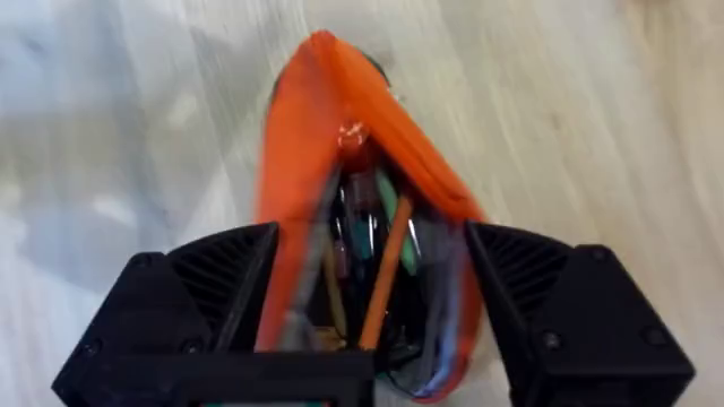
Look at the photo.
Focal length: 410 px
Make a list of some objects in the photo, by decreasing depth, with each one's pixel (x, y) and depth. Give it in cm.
- green pen: [389, 198], 23.5 cm
- orange pencil: [369, 338], 23.0 cm

